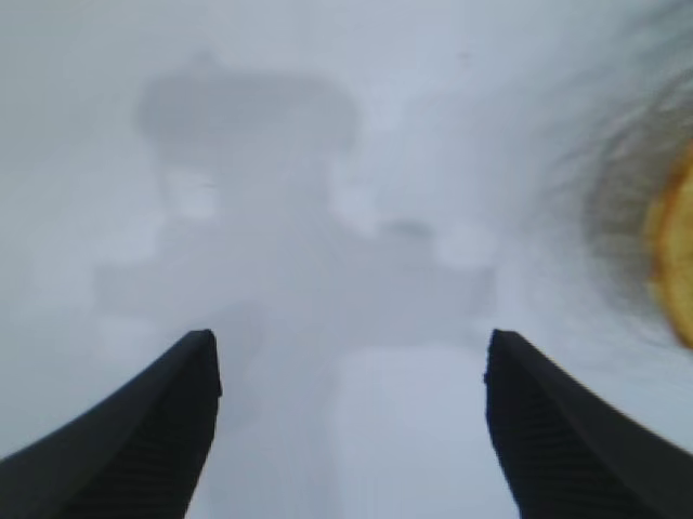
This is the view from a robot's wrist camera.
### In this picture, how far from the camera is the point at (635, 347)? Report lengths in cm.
25.6 cm.

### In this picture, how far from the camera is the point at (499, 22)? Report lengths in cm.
23.3 cm.

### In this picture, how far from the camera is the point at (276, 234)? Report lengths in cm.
24.9 cm.

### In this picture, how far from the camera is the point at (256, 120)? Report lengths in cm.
24.0 cm.

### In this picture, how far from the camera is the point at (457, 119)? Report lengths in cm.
24.0 cm.

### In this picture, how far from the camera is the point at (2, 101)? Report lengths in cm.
23.9 cm.

